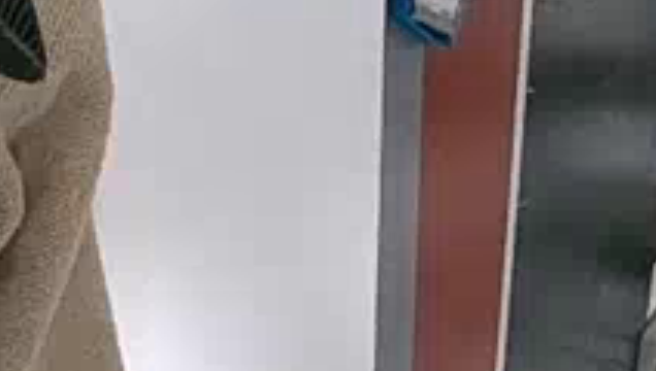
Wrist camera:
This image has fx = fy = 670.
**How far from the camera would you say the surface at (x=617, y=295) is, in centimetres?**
The estimated depth of the surface at (x=617, y=295) from the camera is 500.7 centimetres.

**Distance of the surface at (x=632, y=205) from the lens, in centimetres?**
The camera is separated from the surface at (x=632, y=205) by 509.0 centimetres.

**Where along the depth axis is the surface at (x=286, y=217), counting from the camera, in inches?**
The depth of the surface at (x=286, y=217) is 17.7 inches.

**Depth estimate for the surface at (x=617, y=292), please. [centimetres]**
From the lens, the surface at (x=617, y=292) is about 499.9 centimetres away.

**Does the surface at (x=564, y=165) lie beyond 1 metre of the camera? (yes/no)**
yes

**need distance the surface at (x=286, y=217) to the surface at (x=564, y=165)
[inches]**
The real-world distance between the surface at (x=286, y=217) and the surface at (x=564, y=165) is approximately 135.9 inches.

